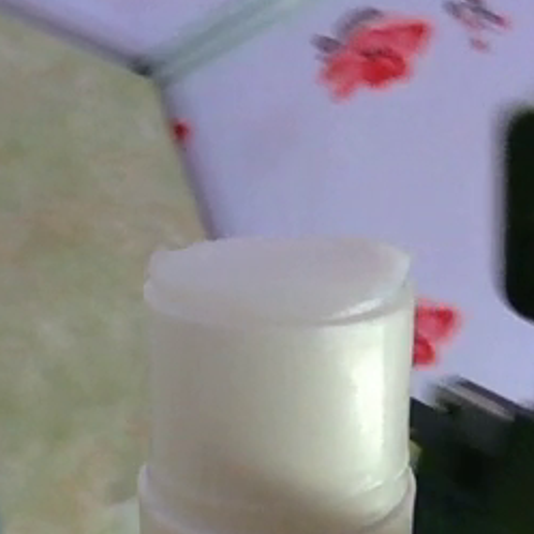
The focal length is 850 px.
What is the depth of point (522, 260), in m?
0.145
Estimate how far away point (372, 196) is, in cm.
83.3
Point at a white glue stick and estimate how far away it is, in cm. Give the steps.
Location: (275, 479)
Edges: (142, 518), (410, 518)
Apparent span = 410 - 142 = 268 px
Physical span ≈ 2.2 cm
Depth = focal length × physical span / apparent span = 850 × 2.2 / 268 = 7.0 cm
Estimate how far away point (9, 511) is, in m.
0.484
